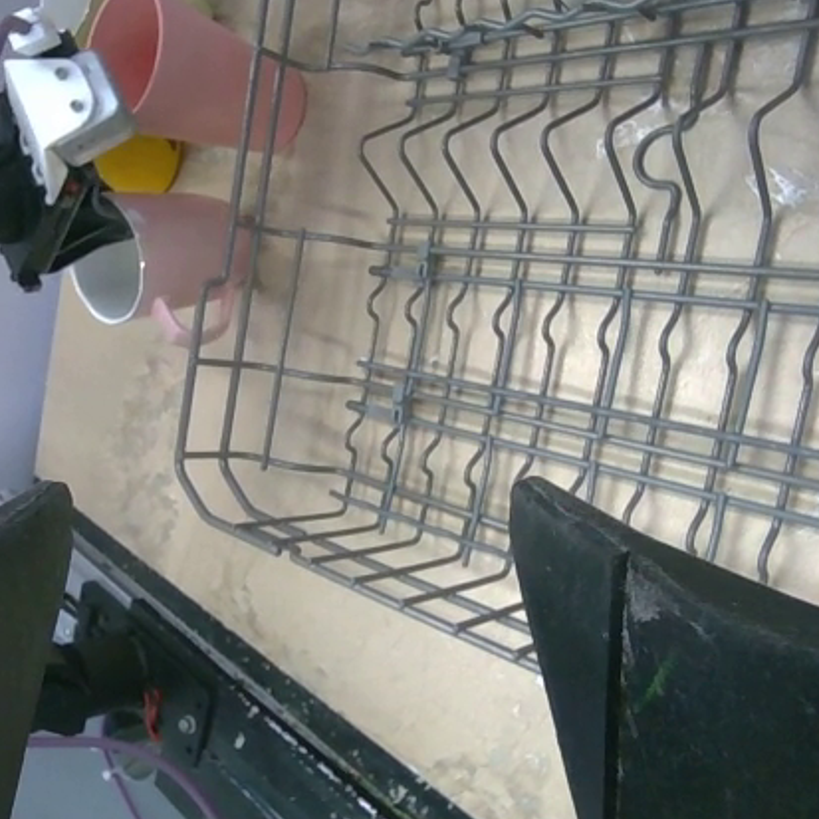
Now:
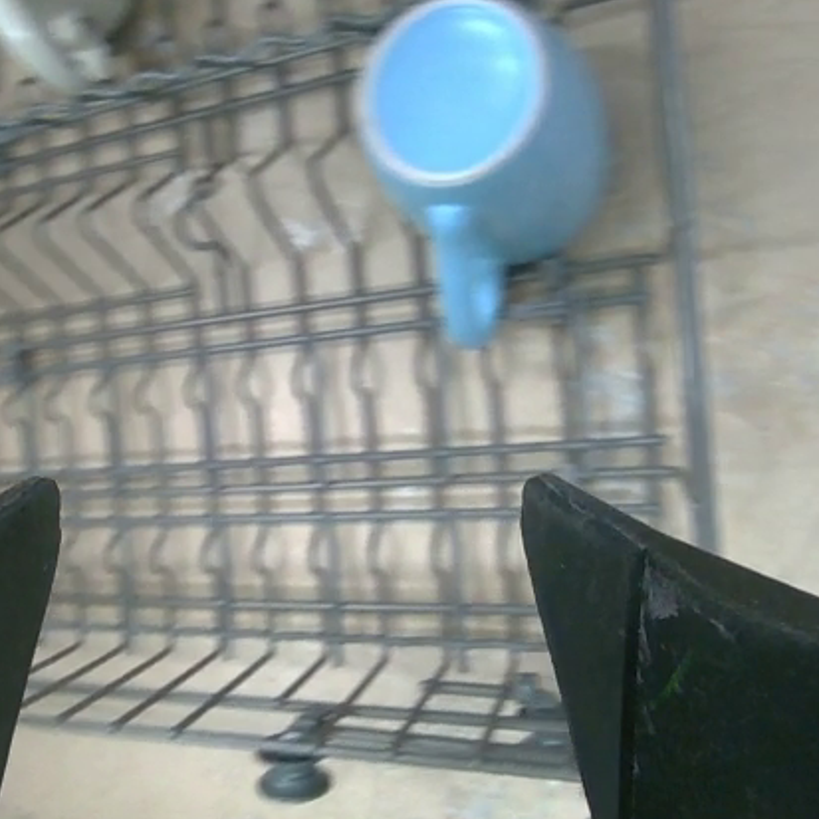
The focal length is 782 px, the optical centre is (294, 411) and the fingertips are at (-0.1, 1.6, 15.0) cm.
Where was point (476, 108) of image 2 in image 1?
out of view
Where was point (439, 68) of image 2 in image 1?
out of view
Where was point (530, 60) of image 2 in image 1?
out of view
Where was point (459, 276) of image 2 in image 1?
out of view
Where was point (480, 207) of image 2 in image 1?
out of view
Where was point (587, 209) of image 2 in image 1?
out of view
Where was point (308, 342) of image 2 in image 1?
[756, 310]
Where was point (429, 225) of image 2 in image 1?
out of view
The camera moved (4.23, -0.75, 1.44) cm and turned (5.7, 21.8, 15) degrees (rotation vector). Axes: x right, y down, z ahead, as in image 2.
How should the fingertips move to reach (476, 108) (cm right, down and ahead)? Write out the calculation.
Same point in image 1: out of view, so can't triangulate
Depth by eye ≈ 23.1 cm
Right of the camera = (x − centre x) × depth / focal length = (476 − 294) × 23.1 / 782 = 5.4 cm
Down from the camera = (y − centre y) × depth / focal length = (108 − 411) × 23.1 / 782 = -9.0 cm
From the fingertips = (right, down, depth) − fingertips = (5.4, -9.0, 23.1) − (-0.1, 1.6, 15.0) = (5.5, -10.6, 8.1) cm
Between the fingers? no
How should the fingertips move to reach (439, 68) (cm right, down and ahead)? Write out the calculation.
Same point in image 1: out of view, so can't triangulate
Depth by eye ≈ 23.4 cm
Right of the camera = (x − centre x) × depth / focal length = (439 − 294) × 23.4 / 782 = 4.3 cm
Down from the camera = (y − centre y) × depth / focal length = (68 − 411) × 23.4 / 782 = -10.3 cm
From the fingertips = (right, down, depth) − fingertips = (4.3, -10.3, 23.4) − (-0.1, 1.6, 15.0) = (4.4, -11.9, 8.4) cm
Between the fingers? no
